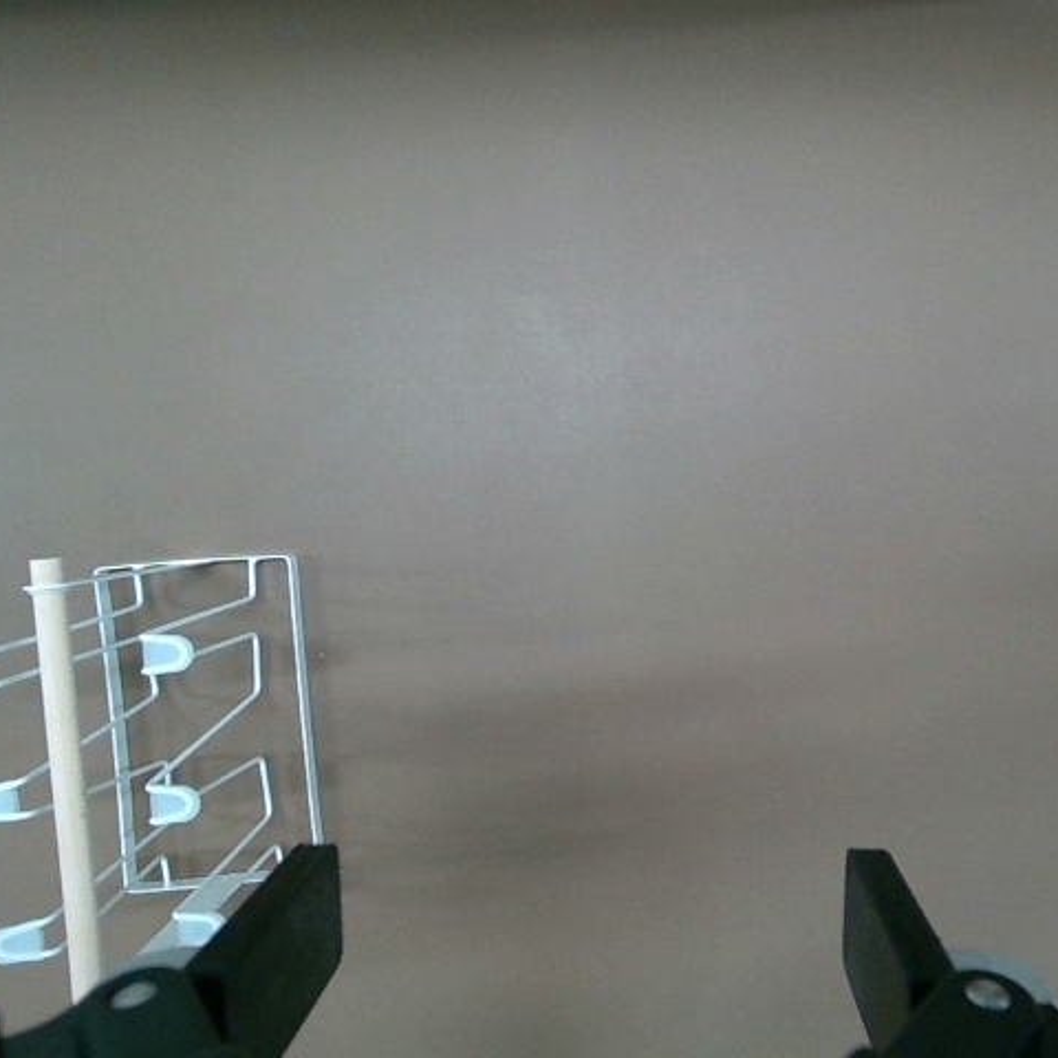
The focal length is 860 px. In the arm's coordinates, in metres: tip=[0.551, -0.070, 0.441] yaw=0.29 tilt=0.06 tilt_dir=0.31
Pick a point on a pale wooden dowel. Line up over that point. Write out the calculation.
Pale wooden dowel: pixel (49, 605)
Spot straight below the gripper: (599, 574)
Gap right in the picture: about -0.269 m
Gap up in the picture: about 0.014 m (as if seen from straight overhead; perspective puts the point's pixel below the landing spot)
Picture right, in the arm's axes = (cos(yaw), sin(yaw)) = (cos(0.29), sin(0.29)) = (0.958, 0.286)
Picture up, in the arm's axes = (-sin(yaw), cos(yaw)) = (-0.286, 0.958)
Move = gap right * picture right + gap up * picture up = -0.269 * (0.958, 0.286) + 0.014 * (-0.286, 0.958) = (-0.262, -0.064) m
New position = tip + move = (0.551, -0.070) + (-0.262, -0.064) = (0.289, -0.134) m
Distance to move = sqrt((-0.262)^2 + (-0.064)^2) = 0.270 m
Lined up already (within 0.02 m)? 0.270 >= 0.02, so no
